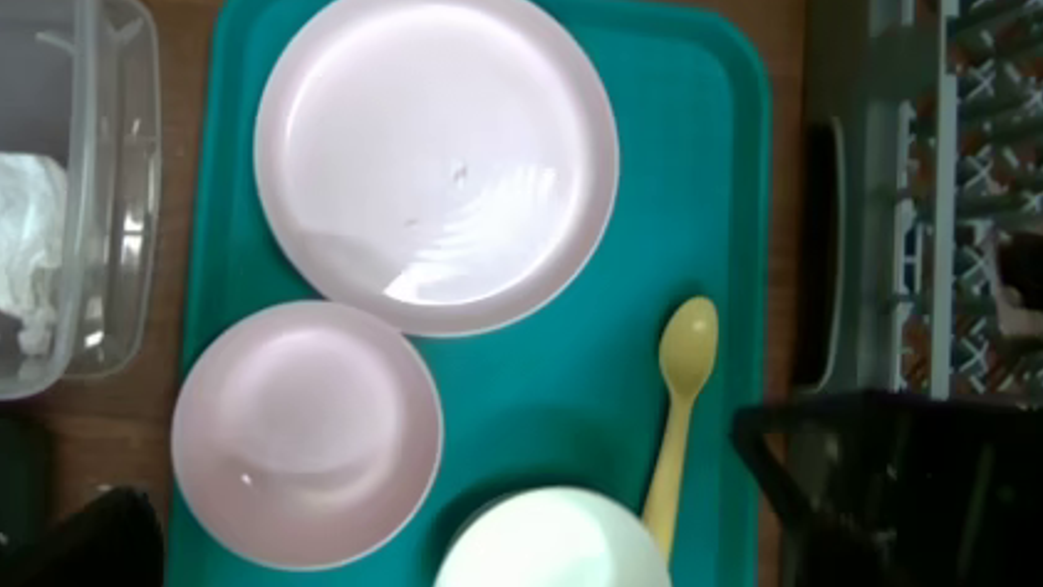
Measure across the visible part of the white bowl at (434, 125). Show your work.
Real span ≈ 18.8 cm
Edge pixels: (271, 79), (605, 224)
Span in pixels = √((605 - 271)² + (224 - 79)²) = 364 px
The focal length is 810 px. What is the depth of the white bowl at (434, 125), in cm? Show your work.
Distance from the camera = focal length × real span / span in pixels = 810 × 18.8 / 364 = 41.8 cm
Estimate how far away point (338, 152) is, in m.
0.417
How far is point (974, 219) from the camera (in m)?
0.484
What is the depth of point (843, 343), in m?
0.430
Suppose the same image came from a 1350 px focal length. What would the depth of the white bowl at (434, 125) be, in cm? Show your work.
Distance from the camera = focal length × real span / span in pixels = 1350 × 18.8 / 364 = 69.7 cm
